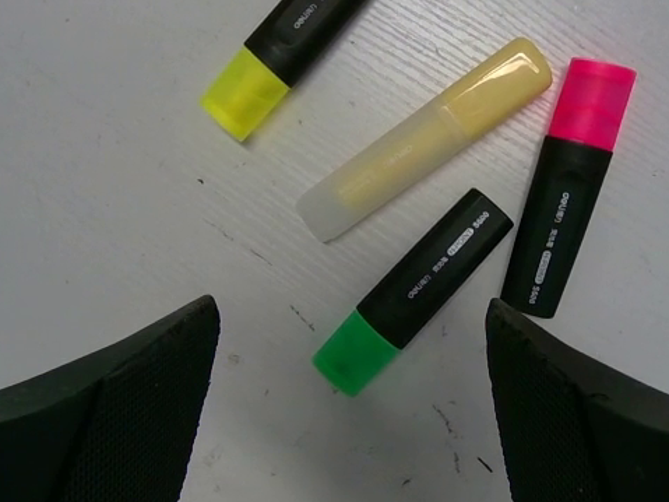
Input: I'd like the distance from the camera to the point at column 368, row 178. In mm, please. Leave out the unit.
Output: 227
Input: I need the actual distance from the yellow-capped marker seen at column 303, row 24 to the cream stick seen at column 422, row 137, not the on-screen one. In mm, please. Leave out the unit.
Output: 67
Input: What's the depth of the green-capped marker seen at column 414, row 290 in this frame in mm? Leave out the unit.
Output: 228
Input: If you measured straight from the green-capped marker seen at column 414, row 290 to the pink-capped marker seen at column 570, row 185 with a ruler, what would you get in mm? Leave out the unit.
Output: 76
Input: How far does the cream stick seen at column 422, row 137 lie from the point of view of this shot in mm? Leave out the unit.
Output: 219
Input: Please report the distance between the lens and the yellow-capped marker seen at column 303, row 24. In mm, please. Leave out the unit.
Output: 224
